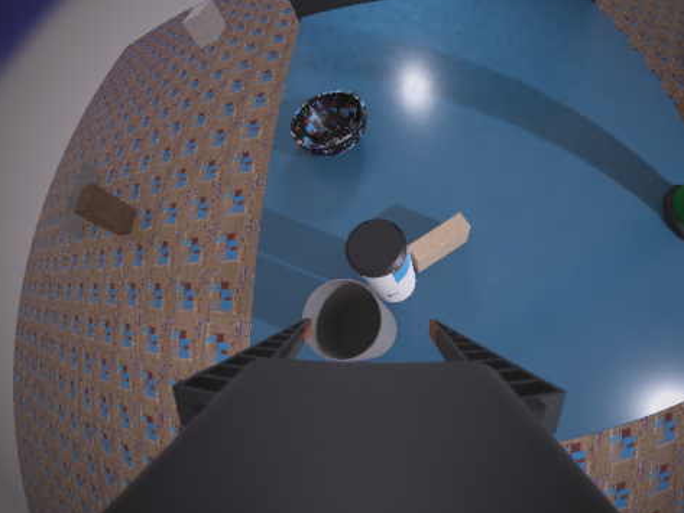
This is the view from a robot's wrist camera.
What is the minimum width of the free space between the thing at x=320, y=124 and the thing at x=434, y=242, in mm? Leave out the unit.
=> 175
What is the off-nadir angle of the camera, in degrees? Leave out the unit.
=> 24
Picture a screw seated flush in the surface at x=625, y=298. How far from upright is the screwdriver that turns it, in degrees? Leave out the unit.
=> 0
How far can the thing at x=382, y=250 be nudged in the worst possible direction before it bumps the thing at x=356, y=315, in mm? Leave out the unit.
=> 4
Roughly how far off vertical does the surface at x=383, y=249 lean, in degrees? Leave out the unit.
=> 90
